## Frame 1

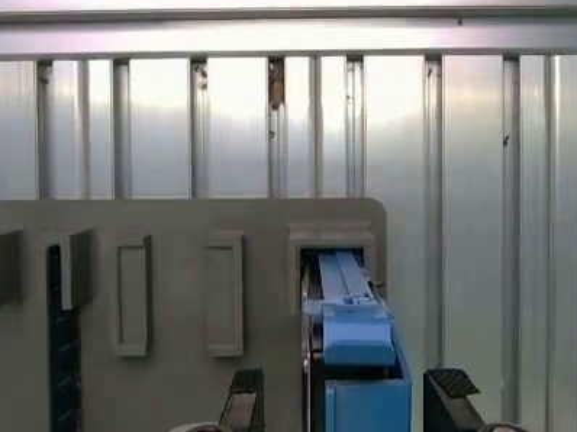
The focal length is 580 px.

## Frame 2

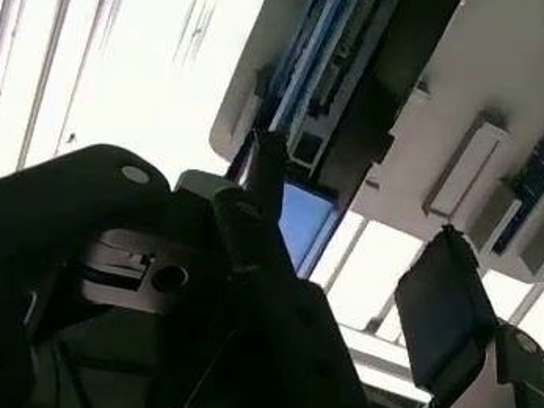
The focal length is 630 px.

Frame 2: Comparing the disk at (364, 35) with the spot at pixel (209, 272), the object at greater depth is the disk at (364, 35).
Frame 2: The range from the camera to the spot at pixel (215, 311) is 0.101 m.
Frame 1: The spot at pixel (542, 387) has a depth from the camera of 0.296 m.
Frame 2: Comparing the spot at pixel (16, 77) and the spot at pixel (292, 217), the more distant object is the spot at pixel (16, 77).
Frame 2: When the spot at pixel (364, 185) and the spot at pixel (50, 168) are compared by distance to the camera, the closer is the spot at pixel (50, 168).
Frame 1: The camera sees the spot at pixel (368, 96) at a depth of 0.286 m.
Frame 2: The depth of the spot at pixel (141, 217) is 0.102 m.
